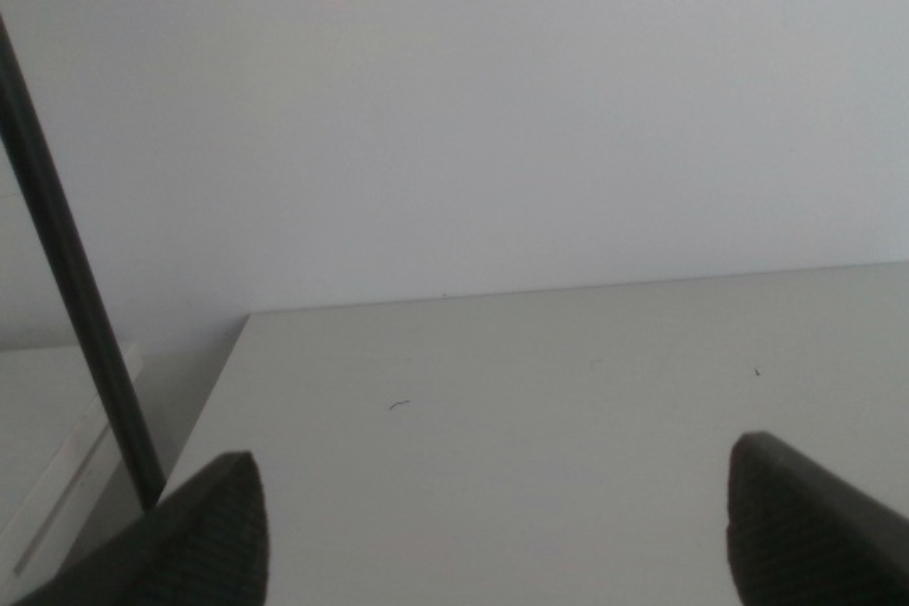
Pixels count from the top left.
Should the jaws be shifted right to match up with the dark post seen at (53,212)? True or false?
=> False.
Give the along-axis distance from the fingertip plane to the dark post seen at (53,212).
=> ~32.0 centimetres.
